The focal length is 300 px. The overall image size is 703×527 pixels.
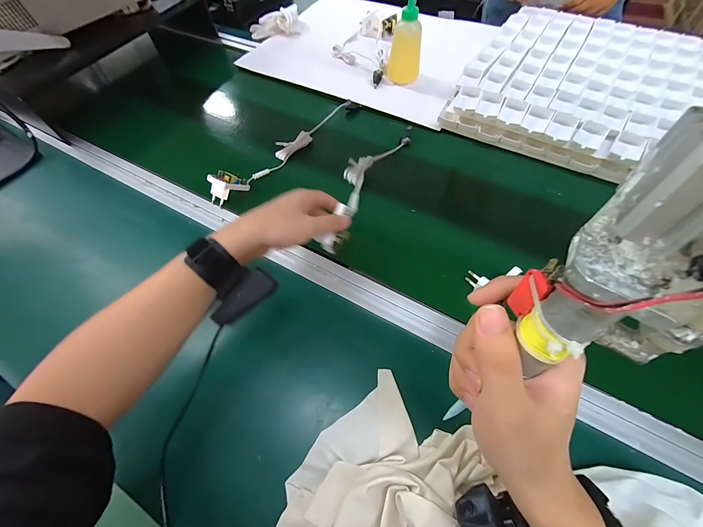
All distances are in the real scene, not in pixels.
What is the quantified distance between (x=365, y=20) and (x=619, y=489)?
955 mm

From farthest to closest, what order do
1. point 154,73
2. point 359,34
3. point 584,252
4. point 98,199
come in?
1. point 154,73
2. point 359,34
3. point 98,199
4. point 584,252

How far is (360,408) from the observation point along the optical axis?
34.1 centimetres

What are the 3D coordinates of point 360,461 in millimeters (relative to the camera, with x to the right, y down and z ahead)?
(9, 205, 310)

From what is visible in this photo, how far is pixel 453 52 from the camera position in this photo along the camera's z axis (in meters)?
0.65

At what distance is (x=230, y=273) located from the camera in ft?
1.03

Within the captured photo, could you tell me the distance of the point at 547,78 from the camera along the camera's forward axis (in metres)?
0.57

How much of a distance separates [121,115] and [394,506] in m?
1.04

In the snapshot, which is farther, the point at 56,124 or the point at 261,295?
the point at 56,124

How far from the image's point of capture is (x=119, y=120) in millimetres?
776

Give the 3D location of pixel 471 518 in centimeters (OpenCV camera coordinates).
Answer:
(8.5, 18.1, 21.3)

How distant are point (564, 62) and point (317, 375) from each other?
756mm

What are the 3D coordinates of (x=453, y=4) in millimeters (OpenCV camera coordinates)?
(715, -1815, 2124)

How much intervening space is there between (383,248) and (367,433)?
44.0 cm

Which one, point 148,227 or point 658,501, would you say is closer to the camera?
point 658,501

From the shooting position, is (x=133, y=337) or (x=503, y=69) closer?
(x=133, y=337)

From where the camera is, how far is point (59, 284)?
45.8cm

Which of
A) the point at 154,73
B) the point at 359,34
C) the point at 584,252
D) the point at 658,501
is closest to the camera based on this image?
the point at 584,252

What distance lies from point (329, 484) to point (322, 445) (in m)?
0.04

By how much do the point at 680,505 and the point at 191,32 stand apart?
113.1cm

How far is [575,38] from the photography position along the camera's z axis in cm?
64.2

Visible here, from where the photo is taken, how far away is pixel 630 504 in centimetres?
26.7

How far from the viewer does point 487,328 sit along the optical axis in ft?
0.54
